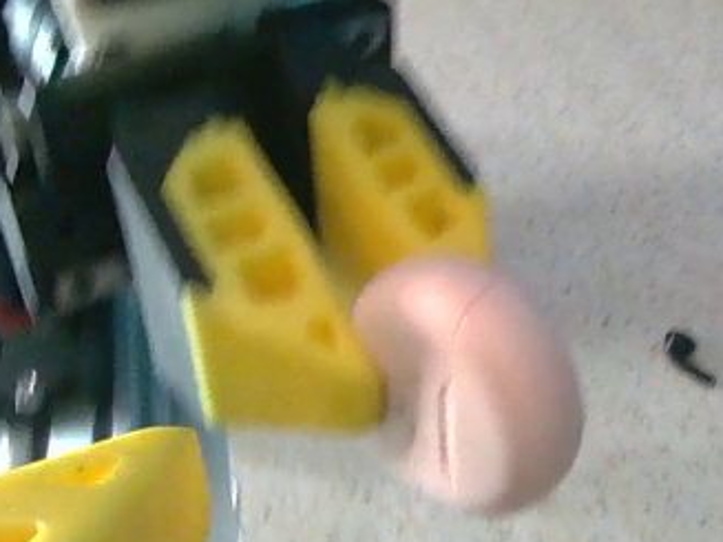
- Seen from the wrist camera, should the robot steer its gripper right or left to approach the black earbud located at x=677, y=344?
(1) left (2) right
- 2
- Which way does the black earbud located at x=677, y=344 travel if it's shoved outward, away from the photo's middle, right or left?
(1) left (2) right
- 2
